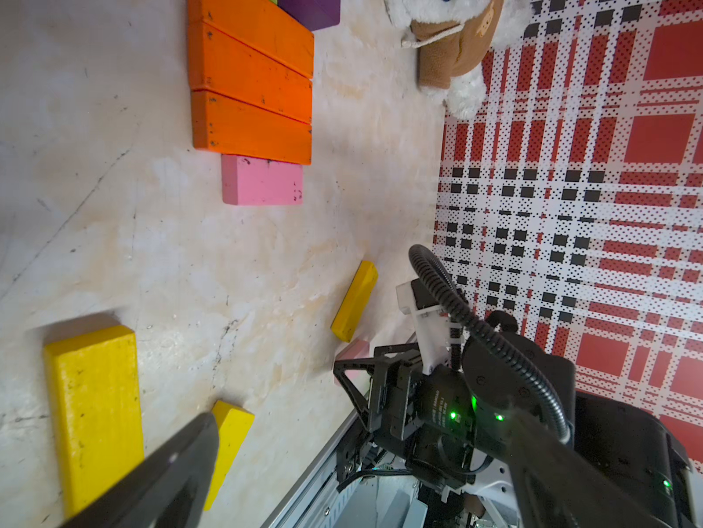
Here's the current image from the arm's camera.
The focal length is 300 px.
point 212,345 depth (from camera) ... 20.9 cm
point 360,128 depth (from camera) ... 32.3 cm
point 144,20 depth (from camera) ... 14.5 cm
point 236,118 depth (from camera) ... 18.0 cm
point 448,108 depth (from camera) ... 52.4 cm
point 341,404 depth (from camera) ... 39.0 cm
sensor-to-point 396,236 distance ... 46.2 cm
